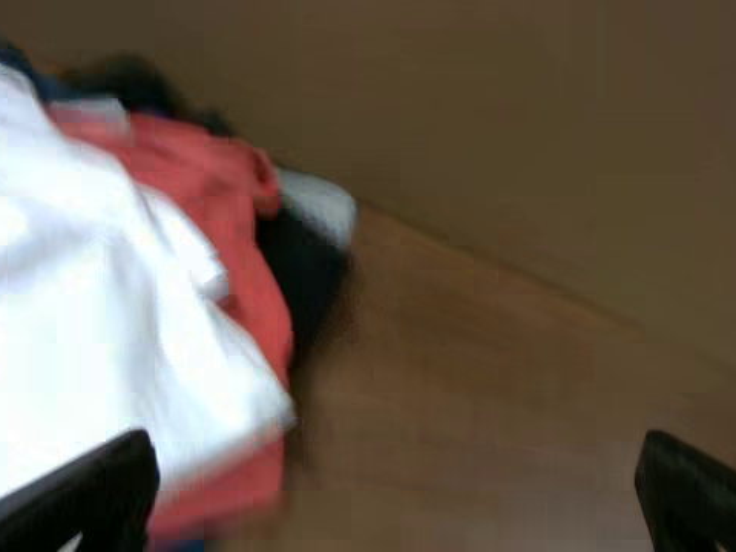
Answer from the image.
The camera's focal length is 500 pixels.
The depth of the red T-shirt at 216,215 is 290 mm.
Judging by eye, the spot at pixel 29,285 is 222 mm from the camera.
The range from the camera to the spot at pixel 239,94 is 398 mm.
The distance between the lens and the spot at pixel 335,40 is 336 mm.
